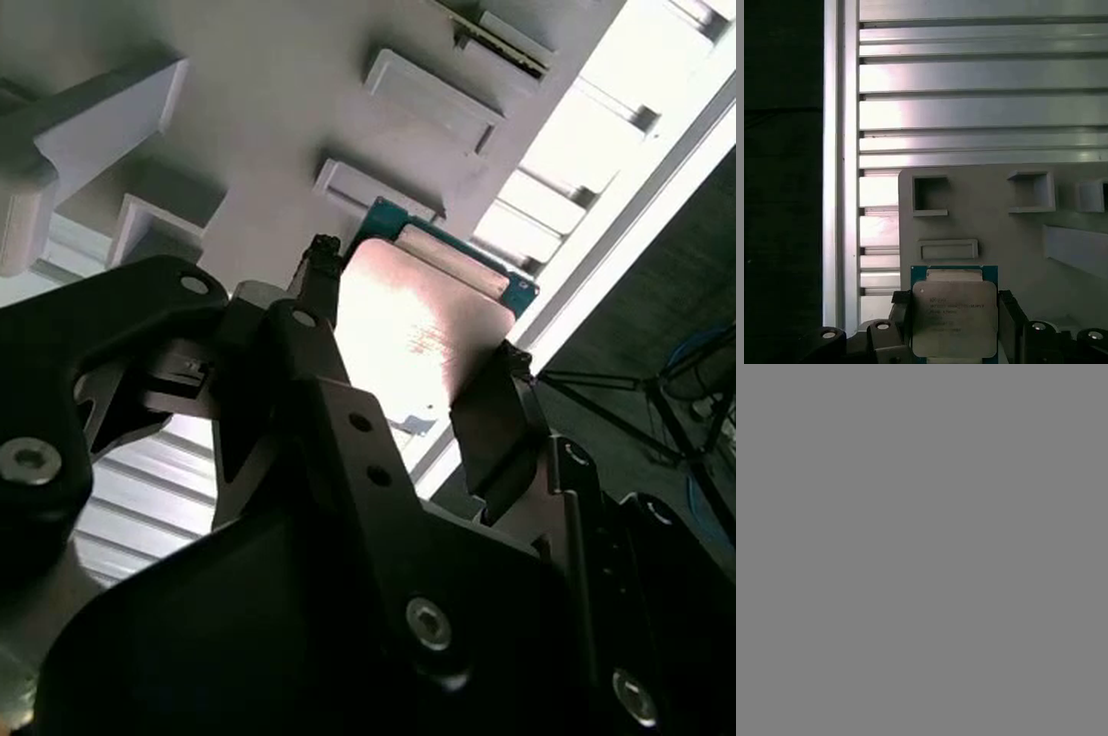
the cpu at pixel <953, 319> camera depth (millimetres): 148
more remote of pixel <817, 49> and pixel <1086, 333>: pixel <817, 49>
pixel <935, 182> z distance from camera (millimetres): 302
